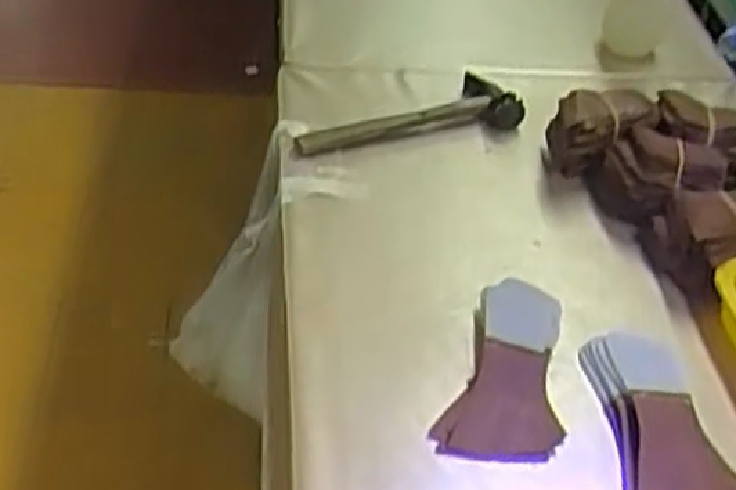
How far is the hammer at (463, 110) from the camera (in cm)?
100.6
